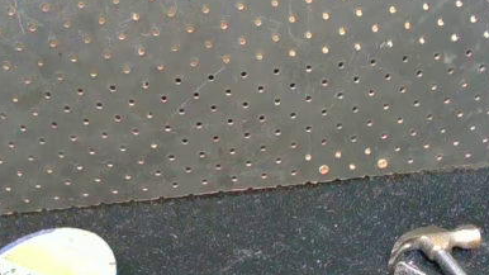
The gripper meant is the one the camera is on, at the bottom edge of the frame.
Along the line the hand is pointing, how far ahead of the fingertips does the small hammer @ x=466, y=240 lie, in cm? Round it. 14
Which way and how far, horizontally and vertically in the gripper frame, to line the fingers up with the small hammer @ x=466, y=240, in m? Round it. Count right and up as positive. +0.18, -0.11
